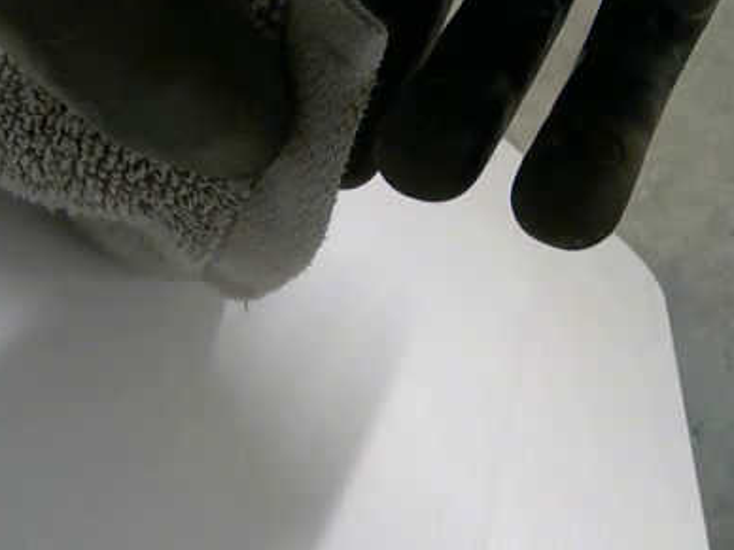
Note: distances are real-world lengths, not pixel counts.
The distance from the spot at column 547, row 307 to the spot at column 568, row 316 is 2.1 cm.
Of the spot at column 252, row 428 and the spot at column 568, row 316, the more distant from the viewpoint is the spot at column 568, row 316.
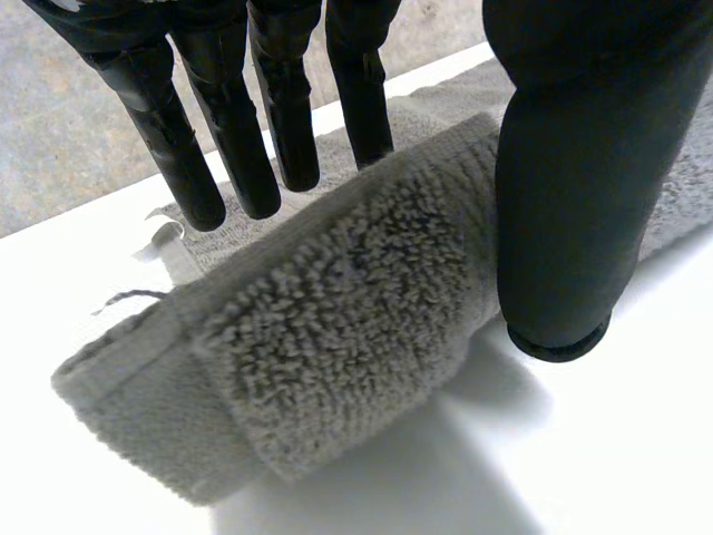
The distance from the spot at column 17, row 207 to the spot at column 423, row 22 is 64.6 cm.
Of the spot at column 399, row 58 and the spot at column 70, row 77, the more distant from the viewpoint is the spot at column 399, row 58.
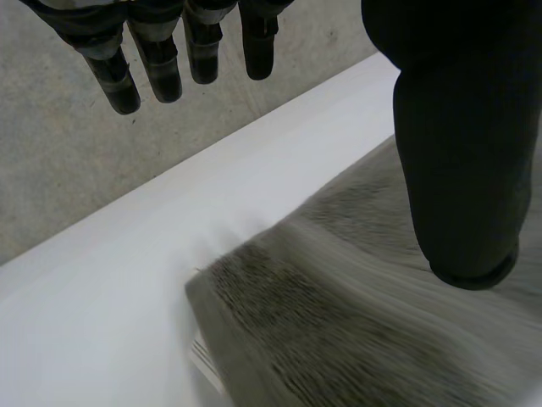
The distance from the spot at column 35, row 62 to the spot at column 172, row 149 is 23.2 cm.
